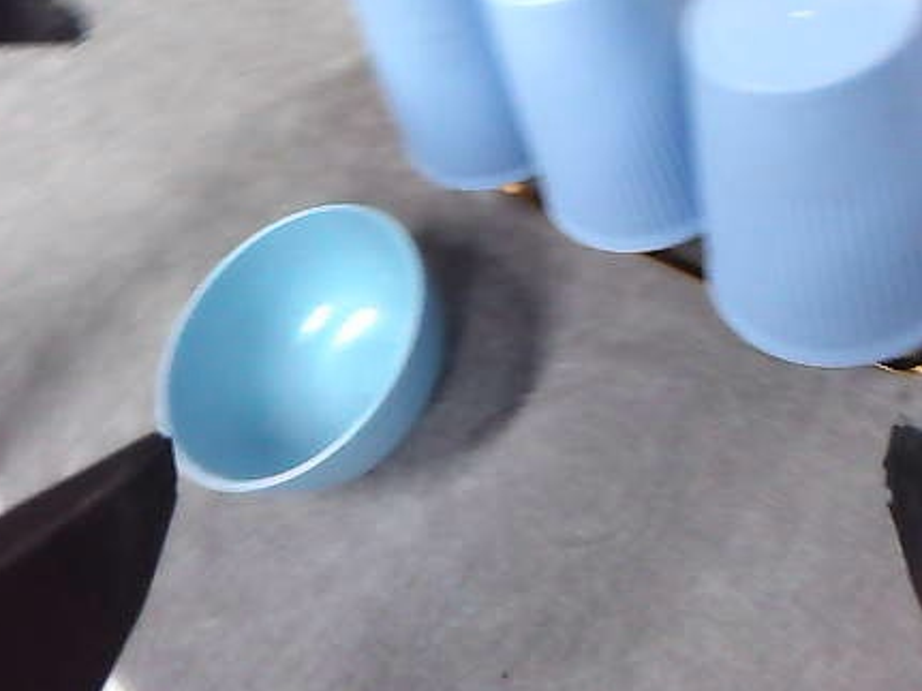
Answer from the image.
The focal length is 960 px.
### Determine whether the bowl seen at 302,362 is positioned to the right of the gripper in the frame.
No

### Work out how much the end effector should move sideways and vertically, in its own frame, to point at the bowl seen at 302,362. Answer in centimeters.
You'd move 10.0cm to the left and 13.4cm down.

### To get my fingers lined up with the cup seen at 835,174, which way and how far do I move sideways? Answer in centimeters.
Maybe 7.5cm to the right.

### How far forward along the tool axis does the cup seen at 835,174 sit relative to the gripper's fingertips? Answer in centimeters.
The cup seen at 835,174 is 12.4cm ahead.

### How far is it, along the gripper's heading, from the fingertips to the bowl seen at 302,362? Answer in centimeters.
It's 26.8cm.

